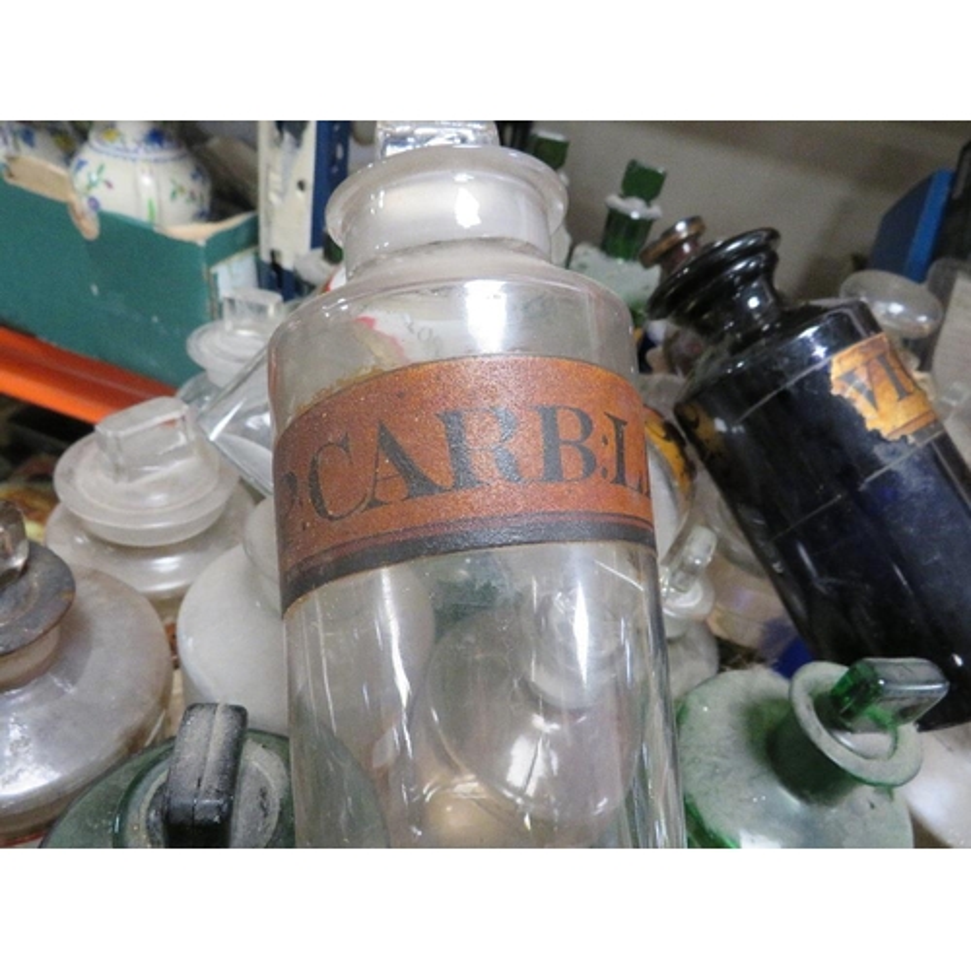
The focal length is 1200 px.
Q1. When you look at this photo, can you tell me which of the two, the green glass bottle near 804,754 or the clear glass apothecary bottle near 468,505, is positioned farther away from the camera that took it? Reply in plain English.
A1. The green glass bottle is the more distant one.

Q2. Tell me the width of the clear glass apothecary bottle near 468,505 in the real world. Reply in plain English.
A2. My estimate is 88 mm.

